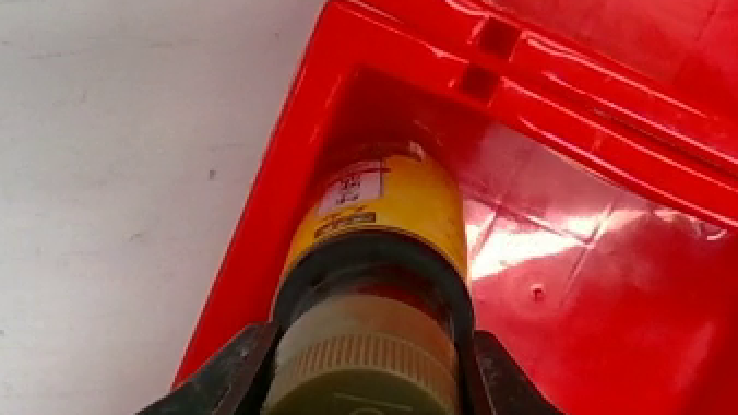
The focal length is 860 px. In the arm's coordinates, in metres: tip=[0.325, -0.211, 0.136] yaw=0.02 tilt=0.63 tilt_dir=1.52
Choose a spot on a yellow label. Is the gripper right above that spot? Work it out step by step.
Yellow label: at (402, 193)
Where the gripper would land: (372, 347)
Error right in the image ≈ 0.006 m
Error up in the image ≈ 0.021 m
Image right, in the arm's axes = (cos(yaw), sin(yaw)) = (cos(0.02), sin(0.02)) = (1.000, 0.020)
Image up, in the arm's axes = (-sin(yaw), cos(yaw)) = (-0.020, 1.000)
Move = error right · image right + error up · image up = 0.006 · (1.000, 0.020) + 0.021 · (-0.020, 1.000) = (0.006, 0.021) m
Target = tip + move = (0.325, -0.211) + (0.006, 0.021) = (0.331, -0.190) m
Length of the move = √(0.006² + 0.021²) = 0.022 m
Lined up (within 0.02 m)? 0.022 ≥ 0.02, so no
